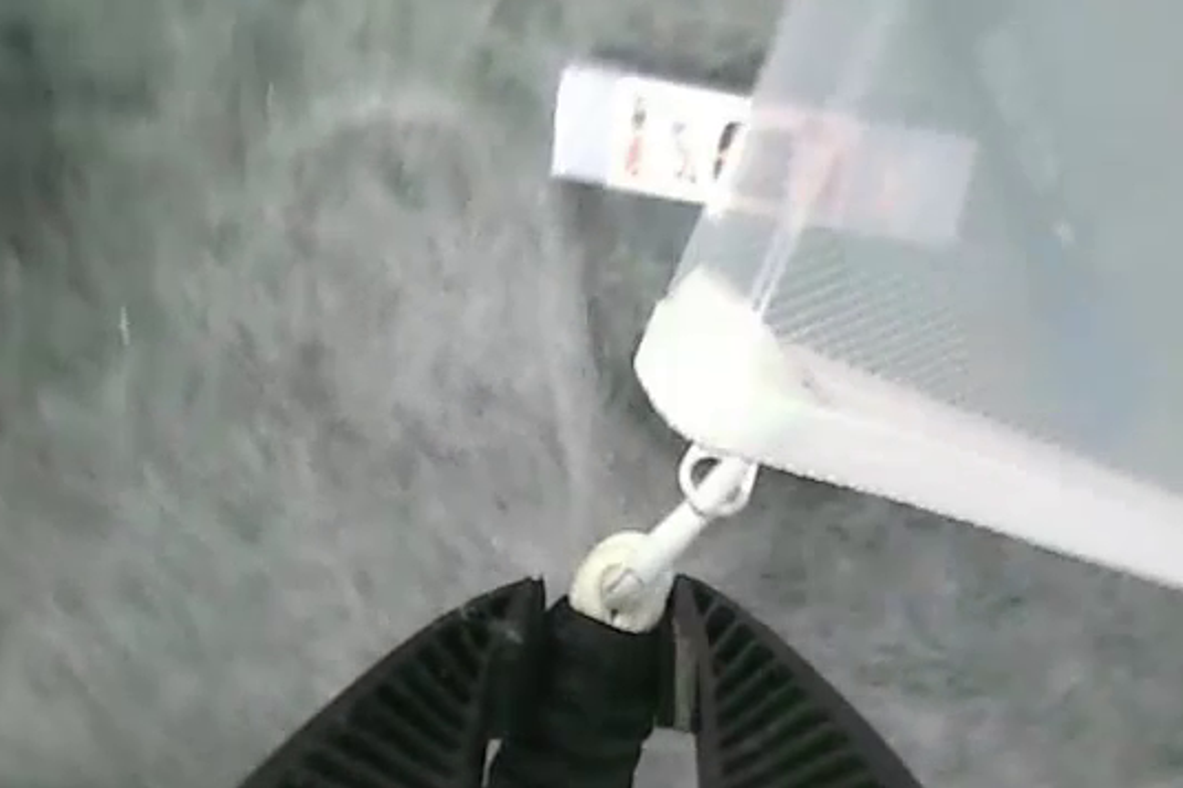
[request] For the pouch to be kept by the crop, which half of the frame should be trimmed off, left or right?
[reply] Left
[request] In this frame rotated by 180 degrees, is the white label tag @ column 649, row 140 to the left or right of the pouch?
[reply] Right
